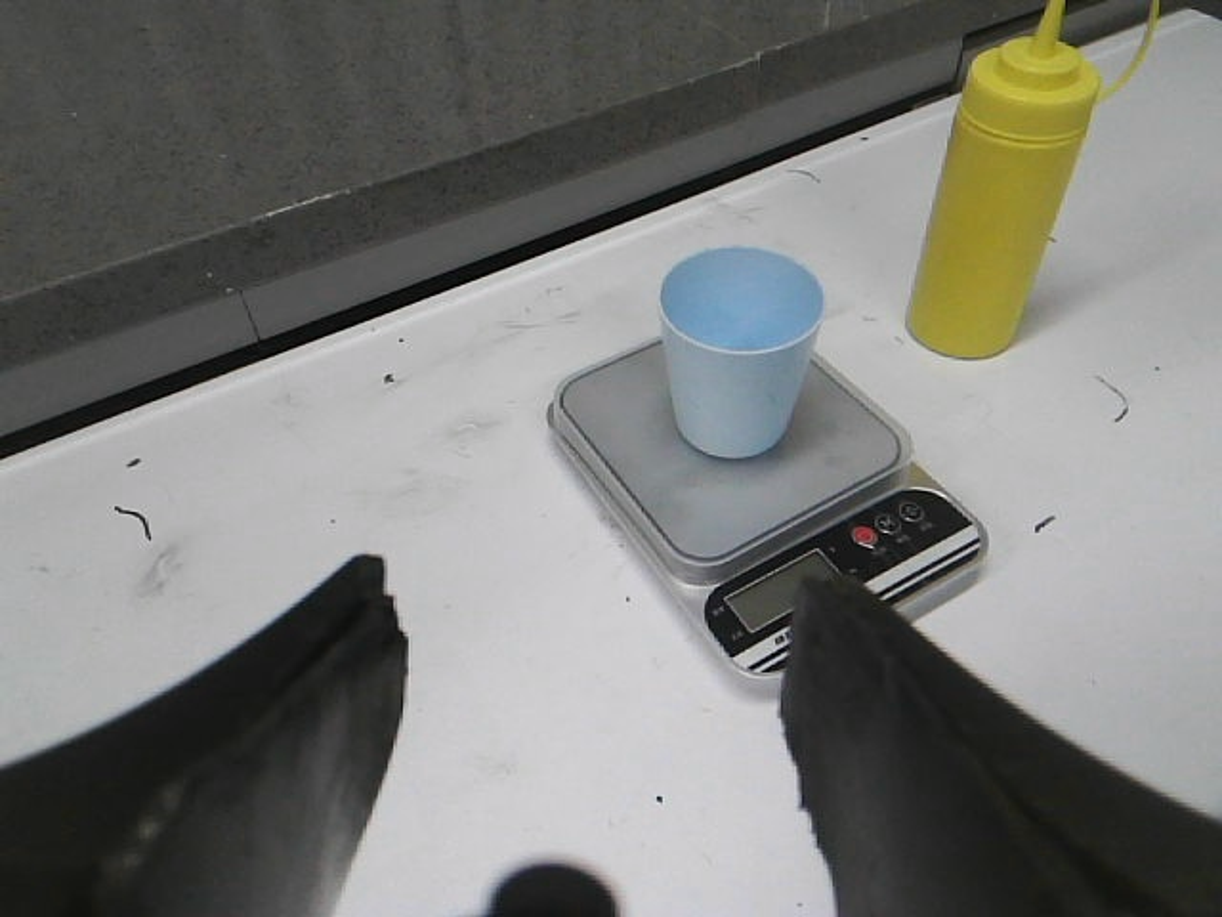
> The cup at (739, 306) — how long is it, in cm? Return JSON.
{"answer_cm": 10.1}
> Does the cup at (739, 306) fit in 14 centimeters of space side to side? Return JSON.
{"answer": true}
